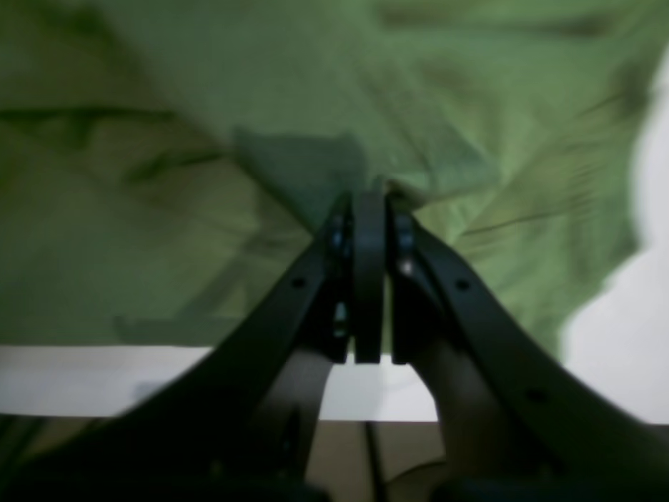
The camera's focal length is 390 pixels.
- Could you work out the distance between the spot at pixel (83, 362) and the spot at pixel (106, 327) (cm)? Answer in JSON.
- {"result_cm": 3.1}
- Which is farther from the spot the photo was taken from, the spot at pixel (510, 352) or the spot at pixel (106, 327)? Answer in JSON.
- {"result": "spot at pixel (106, 327)"}
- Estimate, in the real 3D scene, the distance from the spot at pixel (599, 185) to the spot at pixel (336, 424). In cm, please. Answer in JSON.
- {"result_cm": 19.0}
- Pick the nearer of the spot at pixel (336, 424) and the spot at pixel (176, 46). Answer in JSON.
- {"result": "spot at pixel (176, 46)"}
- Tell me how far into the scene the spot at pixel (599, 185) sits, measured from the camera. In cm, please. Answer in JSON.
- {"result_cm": 17.4}
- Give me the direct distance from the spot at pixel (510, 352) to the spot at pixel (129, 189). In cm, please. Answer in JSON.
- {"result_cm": 15.4}
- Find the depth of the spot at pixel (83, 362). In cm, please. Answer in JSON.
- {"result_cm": 20.0}
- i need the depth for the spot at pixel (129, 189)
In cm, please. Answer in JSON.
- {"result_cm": 16.3}
